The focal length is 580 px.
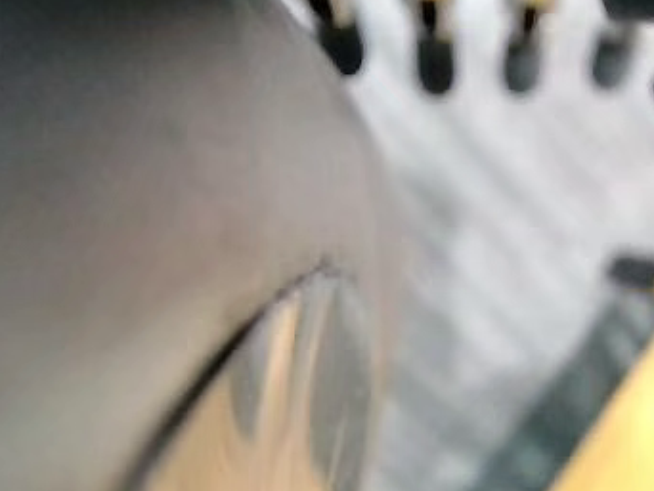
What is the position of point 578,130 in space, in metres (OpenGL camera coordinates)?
(0.309, 0.142, -0.667)

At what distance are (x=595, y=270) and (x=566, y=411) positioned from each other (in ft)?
0.599

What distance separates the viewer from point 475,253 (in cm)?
65.3

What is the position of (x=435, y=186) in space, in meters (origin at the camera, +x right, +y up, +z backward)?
(0.120, 0.066, -0.632)

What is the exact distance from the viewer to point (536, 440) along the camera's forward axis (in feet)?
2.279

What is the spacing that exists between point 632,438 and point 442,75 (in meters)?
0.501

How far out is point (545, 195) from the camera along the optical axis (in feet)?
2.184

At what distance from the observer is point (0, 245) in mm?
109

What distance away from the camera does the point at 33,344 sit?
11.1 cm

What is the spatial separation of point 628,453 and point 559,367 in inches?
7.67

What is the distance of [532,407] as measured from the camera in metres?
0.690

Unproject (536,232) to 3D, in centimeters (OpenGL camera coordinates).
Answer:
(25.2, 1.6, -66.9)

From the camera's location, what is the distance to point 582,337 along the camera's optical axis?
0.697 meters

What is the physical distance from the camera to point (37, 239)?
11.2 centimetres

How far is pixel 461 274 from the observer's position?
0.652m

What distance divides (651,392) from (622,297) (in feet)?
0.658
